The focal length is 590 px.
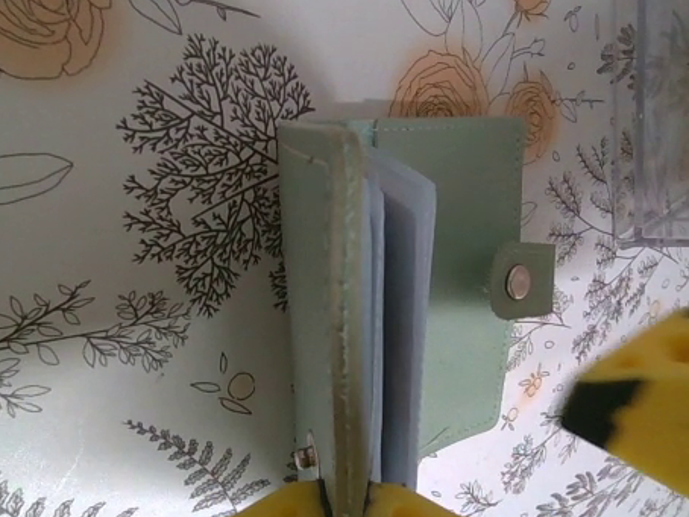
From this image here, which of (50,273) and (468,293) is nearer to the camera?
(50,273)

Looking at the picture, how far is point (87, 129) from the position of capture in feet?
0.37

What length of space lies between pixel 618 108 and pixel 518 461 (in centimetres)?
14.0

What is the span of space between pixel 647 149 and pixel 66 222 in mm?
223

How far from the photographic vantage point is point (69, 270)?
0.372ft

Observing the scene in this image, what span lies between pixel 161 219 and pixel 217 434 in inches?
2.12

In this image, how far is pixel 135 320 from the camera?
0.404 ft

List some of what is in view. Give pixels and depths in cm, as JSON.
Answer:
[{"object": "card holder", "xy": [449, 240], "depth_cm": 16.2}]

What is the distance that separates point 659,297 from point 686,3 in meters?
0.13

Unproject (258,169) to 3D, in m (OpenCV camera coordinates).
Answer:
(-0.020, -0.020, 0.136)

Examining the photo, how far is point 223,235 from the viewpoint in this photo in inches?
5.25

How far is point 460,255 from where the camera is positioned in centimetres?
16.5

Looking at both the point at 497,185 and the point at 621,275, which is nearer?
the point at 497,185

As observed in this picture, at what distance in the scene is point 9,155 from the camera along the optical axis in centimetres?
10.4

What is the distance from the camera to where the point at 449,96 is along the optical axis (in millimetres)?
171

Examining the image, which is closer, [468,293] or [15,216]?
[15,216]

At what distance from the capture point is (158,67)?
0.389 ft

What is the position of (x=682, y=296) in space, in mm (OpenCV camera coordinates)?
(169, 19, 296)
